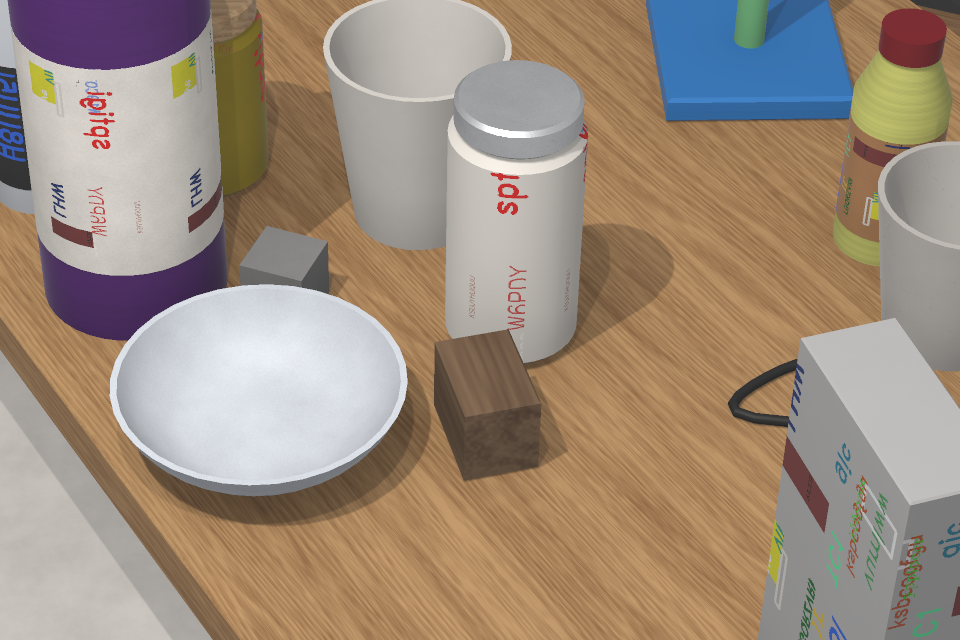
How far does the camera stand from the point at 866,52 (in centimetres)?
133.3

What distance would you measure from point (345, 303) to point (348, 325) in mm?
10

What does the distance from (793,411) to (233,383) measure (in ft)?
1.03

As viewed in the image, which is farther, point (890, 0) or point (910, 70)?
point (890, 0)

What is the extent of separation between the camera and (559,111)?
105.6cm

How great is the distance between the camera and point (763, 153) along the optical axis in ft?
4.14

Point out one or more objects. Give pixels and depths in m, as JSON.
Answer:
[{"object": "jar", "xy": [515, 205], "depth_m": 1.065}, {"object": "bowl", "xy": [258, 388], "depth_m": 1.113}]

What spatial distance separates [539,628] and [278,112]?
38.2cm

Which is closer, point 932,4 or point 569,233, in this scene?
point 569,233

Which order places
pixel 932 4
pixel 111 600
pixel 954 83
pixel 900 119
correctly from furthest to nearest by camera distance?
pixel 932 4
pixel 111 600
pixel 954 83
pixel 900 119

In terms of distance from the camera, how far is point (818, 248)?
120.4 cm

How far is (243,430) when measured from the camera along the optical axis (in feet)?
3.58

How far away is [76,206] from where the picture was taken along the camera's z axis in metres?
1.09

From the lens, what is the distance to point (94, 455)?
1099 millimetres

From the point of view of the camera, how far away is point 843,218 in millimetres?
1192

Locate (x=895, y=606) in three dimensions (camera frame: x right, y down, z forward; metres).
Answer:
(0.146, 0.100, 0.851)

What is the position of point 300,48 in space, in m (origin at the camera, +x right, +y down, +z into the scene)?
(-0.098, -0.148, 1.325)

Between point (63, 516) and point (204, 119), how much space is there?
1187mm
